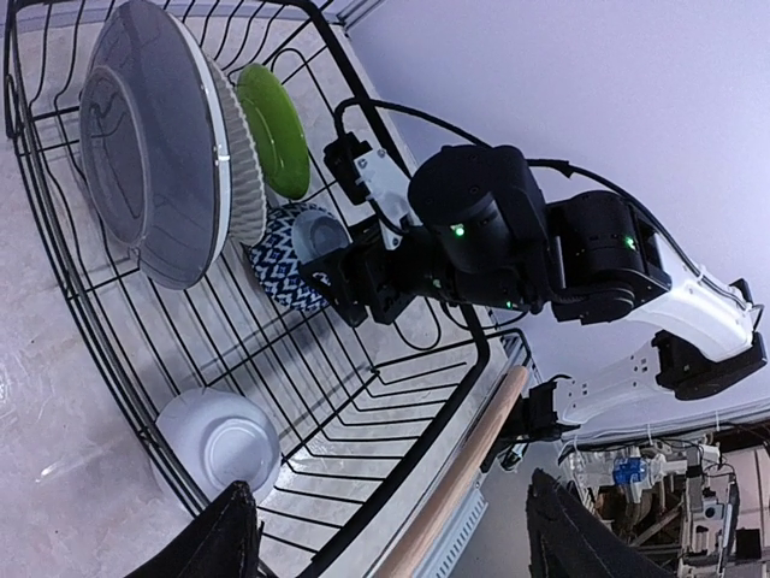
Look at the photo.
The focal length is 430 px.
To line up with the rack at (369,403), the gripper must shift left.
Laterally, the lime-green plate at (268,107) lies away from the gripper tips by 4.1 in left.
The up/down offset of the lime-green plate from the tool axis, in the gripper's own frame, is 3.2 in up.
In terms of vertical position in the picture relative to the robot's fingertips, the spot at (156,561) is further down.
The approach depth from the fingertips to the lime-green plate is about 12.8 in.
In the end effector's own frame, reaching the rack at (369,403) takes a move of 0.8 in left, 10.0 in down and 12.8 in forward.
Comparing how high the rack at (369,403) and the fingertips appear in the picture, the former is higher.
